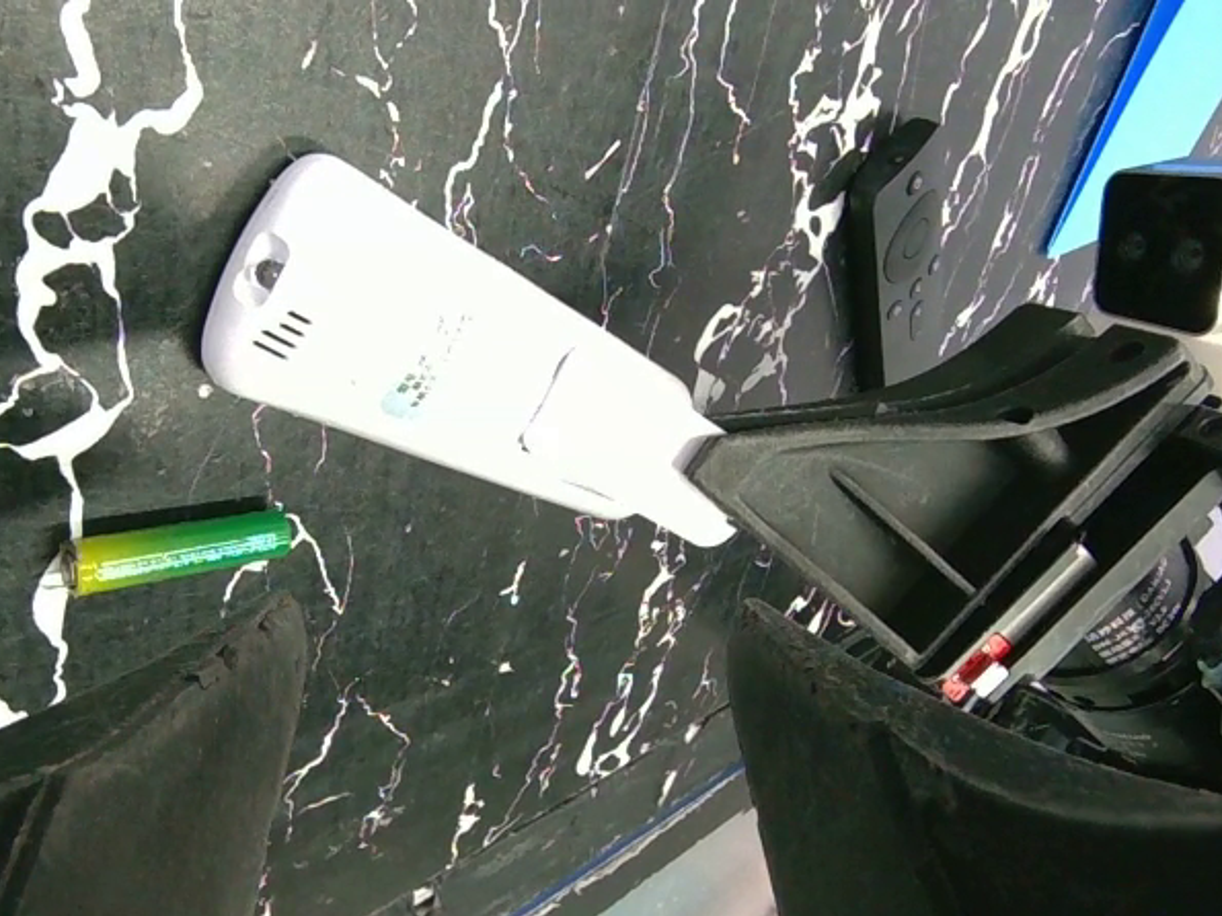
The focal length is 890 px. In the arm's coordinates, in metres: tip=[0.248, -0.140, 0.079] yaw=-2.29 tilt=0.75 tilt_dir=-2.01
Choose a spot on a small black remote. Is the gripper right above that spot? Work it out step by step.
Small black remote: pixel (898, 224)
Spot straight below the gripper: (307, 437)
Error right in the picture ~ 0.211 m
Error up in the picture ~ -0.005 m (measured in the arm's xy plane; from this camera angle, the point appears above the landing spot)
Picture right, in the arm's axes = (cos(yaw), sin(yaw)) = (cos(-2.29), sin(-2.29)) = (-0.659, -0.752)
Picture up, in the arm's axes = (-sin(yaw), cos(yaw)) = (0.752, -0.659)
Move = error right * picture right + error up * picture up = 0.211 * (-0.659, -0.752) + (-0.005) * (0.752, -0.659) = (-0.143, -0.155) m
Goal = tip + move = (0.248, -0.140) + (-0.143, -0.155) = (0.105, -0.295) m
Distance to move = sqrt((-0.143)**2 + (-0.155)**2) = 0.211 m
Lined up (within 0.02 m)? 0.211 >= 0.02, so no
